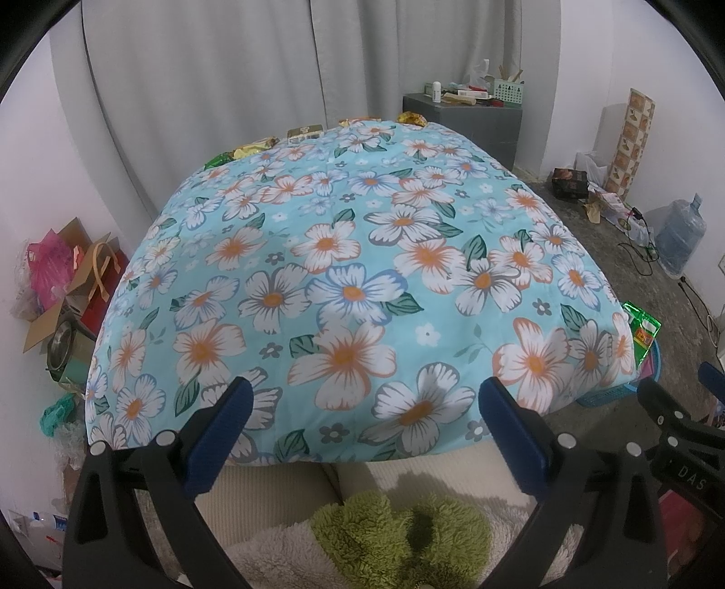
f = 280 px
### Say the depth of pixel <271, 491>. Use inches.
7.3 inches.

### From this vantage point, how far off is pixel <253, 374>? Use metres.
0.184 metres.

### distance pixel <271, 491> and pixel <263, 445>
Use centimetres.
7.0 centimetres.

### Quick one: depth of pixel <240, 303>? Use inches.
8.9 inches.

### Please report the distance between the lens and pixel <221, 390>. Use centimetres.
17.9 centimetres.

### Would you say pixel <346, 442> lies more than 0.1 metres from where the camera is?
Yes.

